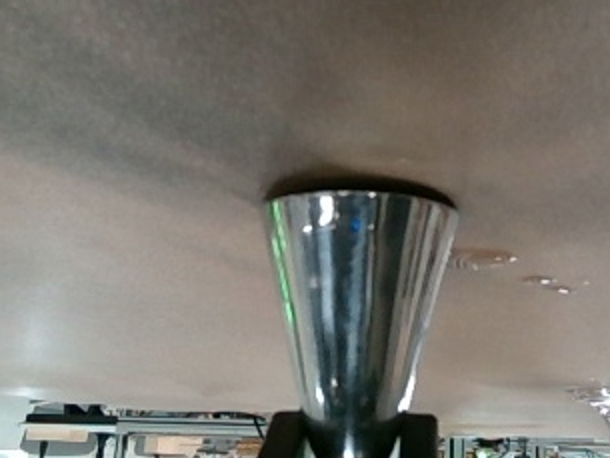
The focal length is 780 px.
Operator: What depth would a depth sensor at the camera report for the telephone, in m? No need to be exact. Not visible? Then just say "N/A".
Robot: N/A
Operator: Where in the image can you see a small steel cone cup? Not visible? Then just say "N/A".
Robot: (359, 307)
